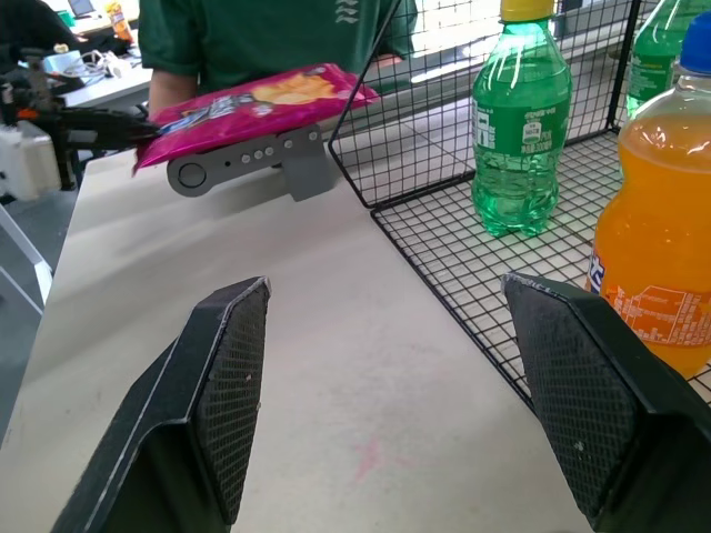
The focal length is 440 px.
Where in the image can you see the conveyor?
(247,156)

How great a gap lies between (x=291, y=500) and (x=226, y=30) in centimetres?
82.3

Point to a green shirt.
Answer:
(268, 33)

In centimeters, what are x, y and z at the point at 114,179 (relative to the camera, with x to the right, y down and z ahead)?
(-30.6, -11.4, 57.3)

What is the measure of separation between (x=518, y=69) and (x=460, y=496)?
24.6 cm

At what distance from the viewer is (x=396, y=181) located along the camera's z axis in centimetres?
43.2

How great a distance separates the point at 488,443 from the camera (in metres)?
0.210

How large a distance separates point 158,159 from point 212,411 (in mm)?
341

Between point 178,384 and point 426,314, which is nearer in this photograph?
point 178,384

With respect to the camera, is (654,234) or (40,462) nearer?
(654,234)

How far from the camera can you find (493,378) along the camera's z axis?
0.784 ft

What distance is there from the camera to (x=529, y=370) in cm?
9.3

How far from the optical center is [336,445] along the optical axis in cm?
22.3

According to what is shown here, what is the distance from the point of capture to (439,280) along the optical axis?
1.016 ft

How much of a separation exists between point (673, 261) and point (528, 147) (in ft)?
0.443

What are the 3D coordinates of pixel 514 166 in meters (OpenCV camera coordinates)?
(0.114, -0.069, 0.301)

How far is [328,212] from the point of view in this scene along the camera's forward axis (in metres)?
0.411

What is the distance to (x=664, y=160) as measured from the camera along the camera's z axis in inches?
6.60

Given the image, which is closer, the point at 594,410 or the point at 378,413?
the point at 594,410
